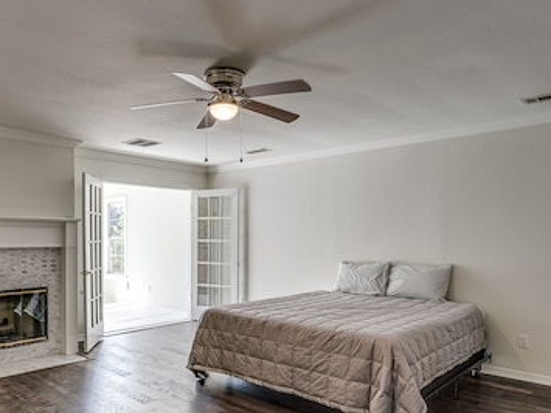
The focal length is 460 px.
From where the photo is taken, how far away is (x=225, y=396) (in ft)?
12.4

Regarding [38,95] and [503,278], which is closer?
[38,95]

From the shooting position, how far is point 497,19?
2612 millimetres

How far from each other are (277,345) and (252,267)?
11.0 ft

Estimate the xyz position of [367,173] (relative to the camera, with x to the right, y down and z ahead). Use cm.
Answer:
(108, -39, 577)

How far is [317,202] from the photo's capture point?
6.21 metres

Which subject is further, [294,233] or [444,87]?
[294,233]

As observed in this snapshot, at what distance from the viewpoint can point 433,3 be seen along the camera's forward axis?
2399 mm

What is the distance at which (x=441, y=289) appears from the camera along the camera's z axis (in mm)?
4918

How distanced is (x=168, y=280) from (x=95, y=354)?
3.24 m

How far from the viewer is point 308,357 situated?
11.1 ft

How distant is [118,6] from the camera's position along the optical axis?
2.26m

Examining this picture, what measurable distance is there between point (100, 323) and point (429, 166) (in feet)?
14.2

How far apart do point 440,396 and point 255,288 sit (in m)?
3.31

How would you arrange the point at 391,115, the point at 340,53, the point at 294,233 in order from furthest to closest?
the point at 294,233 > the point at 391,115 > the point at 340,53

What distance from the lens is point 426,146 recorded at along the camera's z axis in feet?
17.5

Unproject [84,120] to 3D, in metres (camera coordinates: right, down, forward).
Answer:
(-1.86, -0.83, 4.32)

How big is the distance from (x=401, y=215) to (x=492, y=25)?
9.90ft

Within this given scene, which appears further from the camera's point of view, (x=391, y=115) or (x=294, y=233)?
(x=294, y=233)

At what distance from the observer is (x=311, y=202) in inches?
247

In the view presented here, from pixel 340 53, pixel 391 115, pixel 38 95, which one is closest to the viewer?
pixel 340 53

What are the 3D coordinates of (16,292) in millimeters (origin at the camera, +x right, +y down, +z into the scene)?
(-2781, 923, 4575)

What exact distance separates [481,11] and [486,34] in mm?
325
